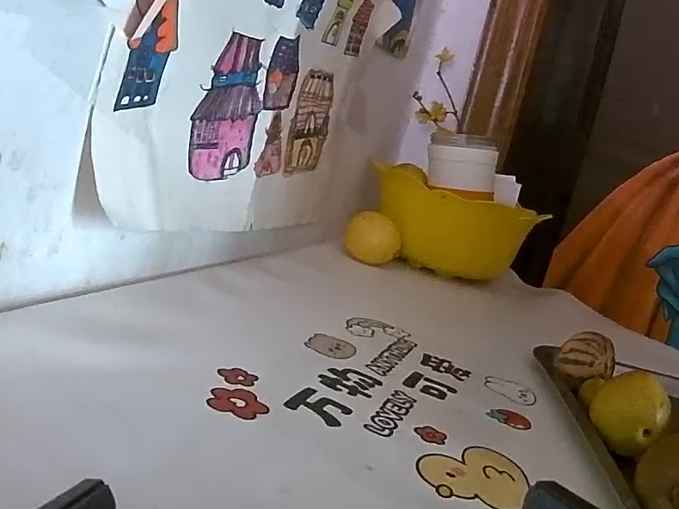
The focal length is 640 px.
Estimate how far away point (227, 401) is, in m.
0.316
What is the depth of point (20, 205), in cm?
31.8
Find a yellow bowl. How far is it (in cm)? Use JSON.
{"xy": [458, 237], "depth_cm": 68.4}
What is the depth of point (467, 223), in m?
0.674
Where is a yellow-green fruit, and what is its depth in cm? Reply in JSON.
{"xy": [630, 408], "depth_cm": 36.0}
